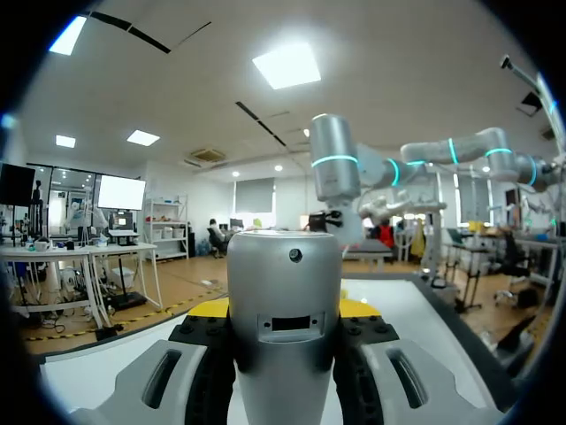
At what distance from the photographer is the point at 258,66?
1443mm

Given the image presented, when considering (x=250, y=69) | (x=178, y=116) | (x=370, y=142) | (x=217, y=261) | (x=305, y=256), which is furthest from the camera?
(x=217, y=261)

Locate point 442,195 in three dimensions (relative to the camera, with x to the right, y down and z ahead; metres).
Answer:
(4.436, -0.678, 3.970)

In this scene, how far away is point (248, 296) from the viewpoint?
2.68 inches

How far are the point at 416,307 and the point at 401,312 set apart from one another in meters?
0.06

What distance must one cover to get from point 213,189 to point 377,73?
17.773 ft

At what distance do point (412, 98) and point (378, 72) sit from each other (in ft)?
2.45

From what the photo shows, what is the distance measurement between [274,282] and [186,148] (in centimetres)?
435.7

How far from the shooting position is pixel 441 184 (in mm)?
3968

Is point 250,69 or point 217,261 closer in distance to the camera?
point 250,69

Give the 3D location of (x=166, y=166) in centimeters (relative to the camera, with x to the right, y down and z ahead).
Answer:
(-330.4, -145.0, 422.1)

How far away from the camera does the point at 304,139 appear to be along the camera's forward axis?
3466mm

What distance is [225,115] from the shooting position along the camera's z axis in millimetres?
2462

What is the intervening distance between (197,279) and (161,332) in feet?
9.92

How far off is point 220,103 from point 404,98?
8.356 ft

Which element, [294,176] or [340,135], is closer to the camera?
[340,135]

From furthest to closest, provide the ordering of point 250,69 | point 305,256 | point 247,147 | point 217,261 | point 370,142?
1. point 217,261
2. point 247,147
3. point 370,142
4. point 250,69
5. point 305,256

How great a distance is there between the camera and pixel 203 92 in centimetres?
183.1

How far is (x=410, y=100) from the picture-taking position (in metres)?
1.77

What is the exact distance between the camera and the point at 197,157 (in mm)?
3983

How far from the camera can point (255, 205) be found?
17.952ft

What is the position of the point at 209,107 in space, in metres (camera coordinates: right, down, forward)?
(-1.129, -1.608, 2.191)

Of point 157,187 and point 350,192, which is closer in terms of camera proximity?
point 350,192
